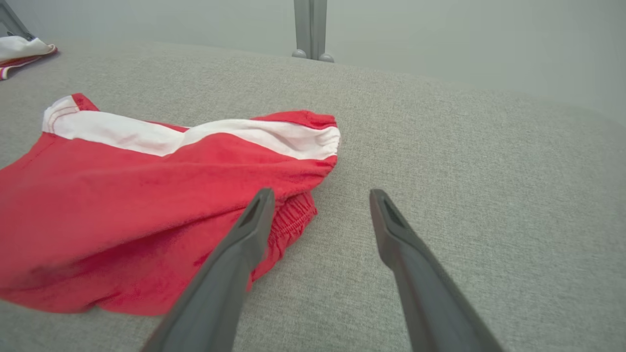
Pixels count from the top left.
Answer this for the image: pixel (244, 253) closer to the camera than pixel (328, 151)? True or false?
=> true
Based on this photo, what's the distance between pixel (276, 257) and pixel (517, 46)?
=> 0.671m
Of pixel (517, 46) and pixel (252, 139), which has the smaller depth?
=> pixel (252, 139)
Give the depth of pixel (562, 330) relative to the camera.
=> 0.143m
